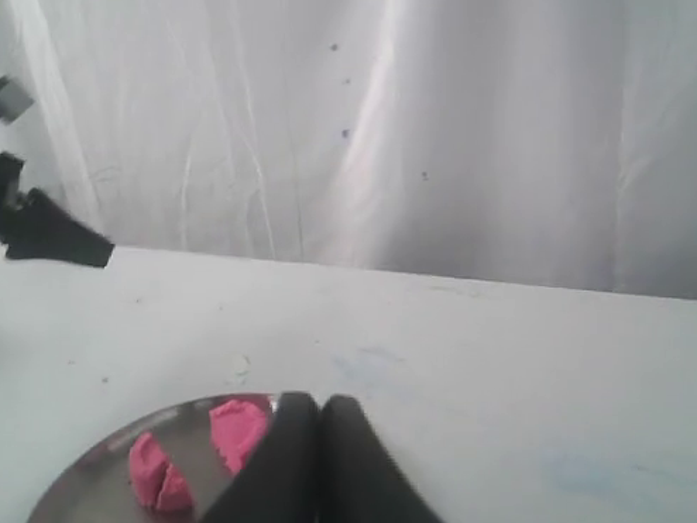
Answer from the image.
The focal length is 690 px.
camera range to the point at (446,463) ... 49.1 centimeters
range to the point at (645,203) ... 69.6 centimeters
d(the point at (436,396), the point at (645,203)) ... 30.5 centimeters
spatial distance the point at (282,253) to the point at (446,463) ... 48.1 centimeters
